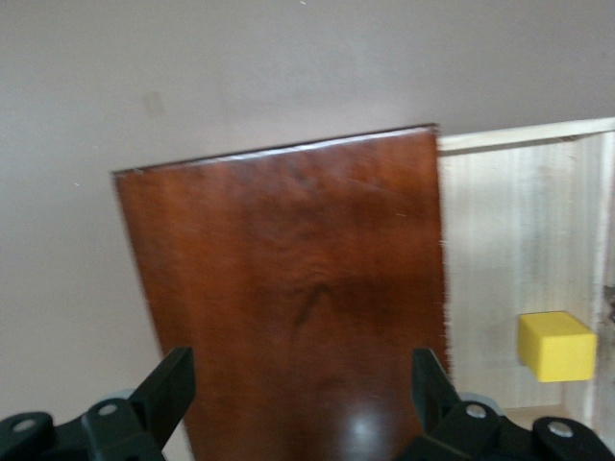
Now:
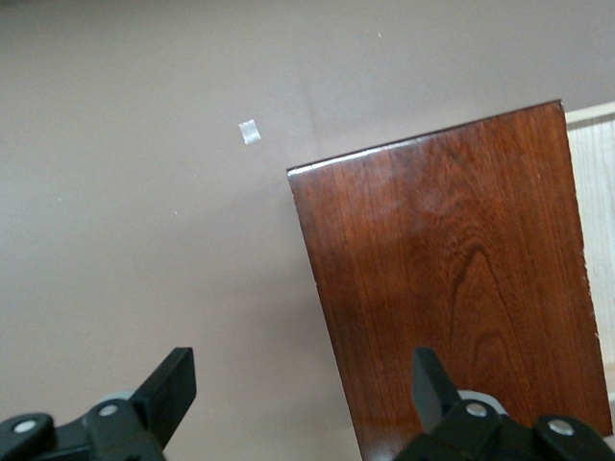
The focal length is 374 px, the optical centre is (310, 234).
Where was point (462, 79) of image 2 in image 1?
[397, 66]
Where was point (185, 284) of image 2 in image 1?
[88, 259]
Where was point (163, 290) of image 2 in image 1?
[66, 262]
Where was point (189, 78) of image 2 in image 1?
[89, 34]
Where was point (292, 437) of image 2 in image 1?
hidden
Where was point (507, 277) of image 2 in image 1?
[355, 322]
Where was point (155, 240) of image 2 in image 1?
[57, 210]
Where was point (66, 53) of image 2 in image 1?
out of view
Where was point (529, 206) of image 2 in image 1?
[387, 249]
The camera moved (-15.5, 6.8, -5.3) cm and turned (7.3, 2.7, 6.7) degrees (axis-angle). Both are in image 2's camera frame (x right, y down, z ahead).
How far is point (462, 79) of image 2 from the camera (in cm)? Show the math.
Match in image 1: (397, 66)
Lens distortion: small
Corrected for the turn = (397, 66) rotated by (-7.3, -2.7, -6.7) degrees = (359, 114)
Shift in x = 359 − 462 = -103 px
Pixels from centre = 359 − 310 = 49 px
Depth = (focal length × move right − pixels from centre × move ahead) / shift = (374 × (-15.5) − 49 × (-5.3)) / (-103) = (-5797 − (-259.7)) / (-103) = -5537.3 / (-103) = 53.8 cm
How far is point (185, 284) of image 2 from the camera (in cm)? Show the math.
Match in image 1: (88, 259)
Lens distortion: small
Corrected for the turn = (88, 259) rotated by (-7.3, -2.7, -6.7) degrees = (66, 337)
Shift in x = 66 − 185 = -119 px
Pixels from centre = 66 − 310 = -244 px
Depth = (focal length × move right − pixels from centre × move ahead) / shift = (374 × (-15.5) − (-244) × (-5.3)) / (-119) = (-5797 − 1293.2) / (-119) = -7090.2 / (-119) = 59.6 cm
